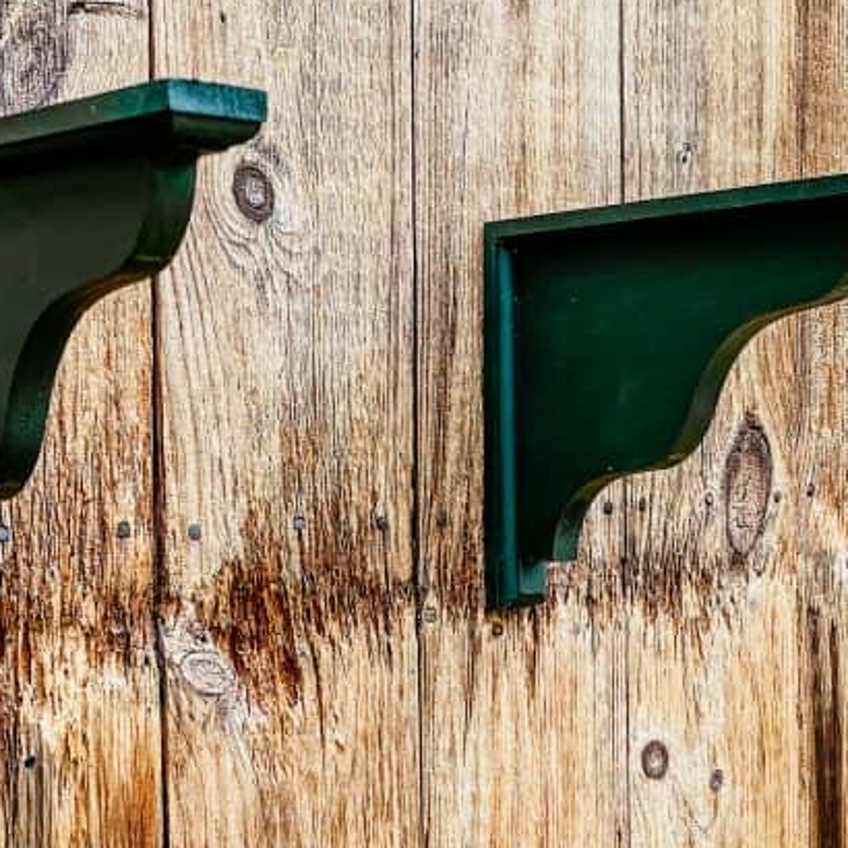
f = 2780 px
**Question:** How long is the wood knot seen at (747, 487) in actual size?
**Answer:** 0.07 meters

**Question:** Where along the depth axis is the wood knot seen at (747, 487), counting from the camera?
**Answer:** 1.35 meters

